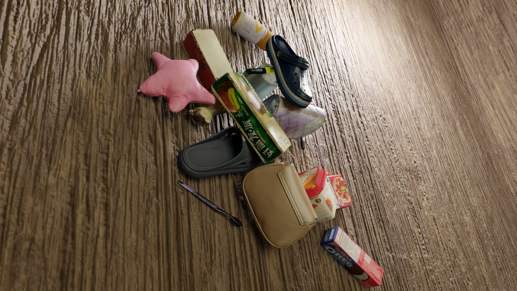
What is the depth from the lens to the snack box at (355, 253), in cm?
106.6
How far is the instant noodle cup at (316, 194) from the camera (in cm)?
103.0
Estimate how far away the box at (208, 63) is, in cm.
102.5
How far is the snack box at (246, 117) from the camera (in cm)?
94.6
